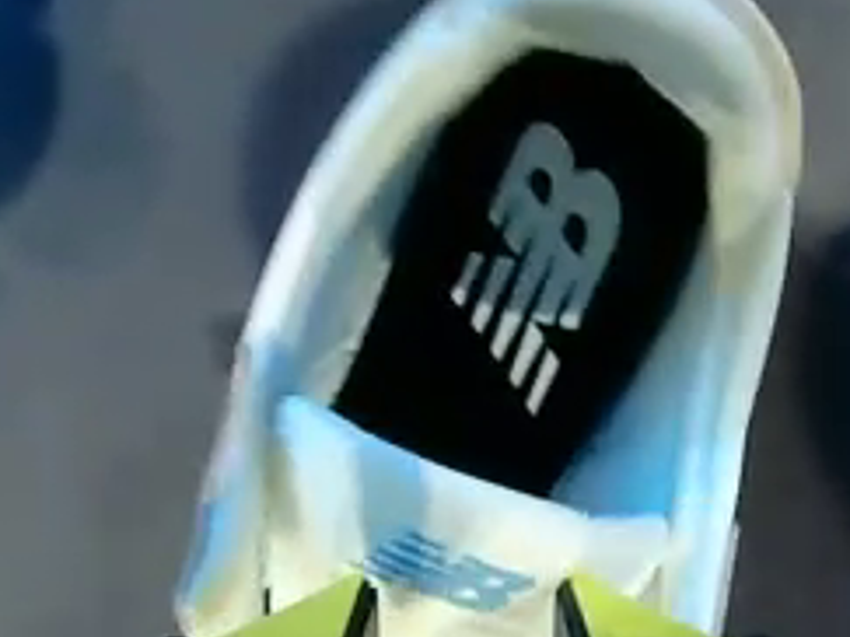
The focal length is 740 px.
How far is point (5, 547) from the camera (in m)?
0.228
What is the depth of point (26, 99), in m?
0.207
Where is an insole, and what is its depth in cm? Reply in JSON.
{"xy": [557, 208], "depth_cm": 15.7}
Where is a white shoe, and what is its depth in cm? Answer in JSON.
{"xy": [501, 348], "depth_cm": 16.5}
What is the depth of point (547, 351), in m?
0.163
